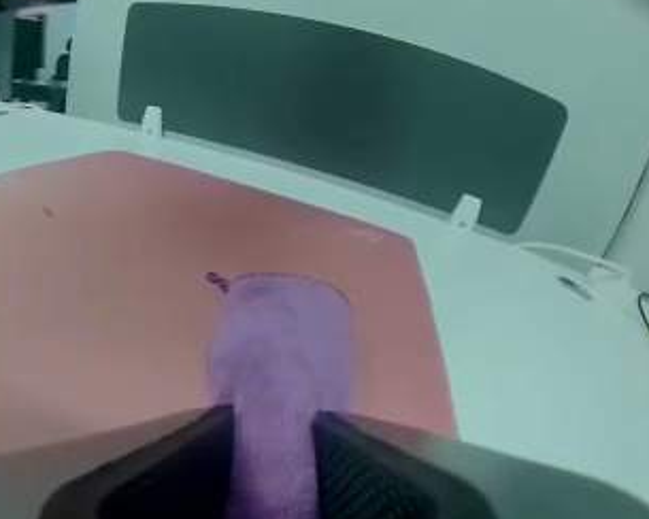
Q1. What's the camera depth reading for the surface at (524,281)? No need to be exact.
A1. Somewhere near 0.39 m.

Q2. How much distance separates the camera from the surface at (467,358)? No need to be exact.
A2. Roughly 0.22 m from the viewpoint.

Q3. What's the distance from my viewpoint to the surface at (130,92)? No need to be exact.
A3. Looks like 0.51 m.

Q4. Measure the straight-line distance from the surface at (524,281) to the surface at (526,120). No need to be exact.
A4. About 0.26 m apart.

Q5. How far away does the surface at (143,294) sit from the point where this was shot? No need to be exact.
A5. Maybe 0.17 m.

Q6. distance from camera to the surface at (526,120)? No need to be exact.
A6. Roughly 0.45 m from the viewpoint.

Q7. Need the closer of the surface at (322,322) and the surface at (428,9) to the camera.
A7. The surface at (322,322) is closest.

